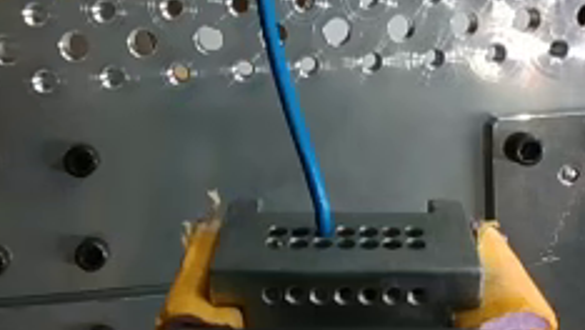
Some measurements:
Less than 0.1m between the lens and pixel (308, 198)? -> no
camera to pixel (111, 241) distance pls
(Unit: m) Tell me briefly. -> Somewhere near 0.245m.
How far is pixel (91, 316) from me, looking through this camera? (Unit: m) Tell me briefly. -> Estimated at 0.250m.
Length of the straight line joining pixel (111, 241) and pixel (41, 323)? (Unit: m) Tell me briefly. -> Best guess: 0.036m.
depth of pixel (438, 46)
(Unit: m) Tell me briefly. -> Somewhere near 0.235m.
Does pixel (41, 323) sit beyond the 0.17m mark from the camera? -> yes
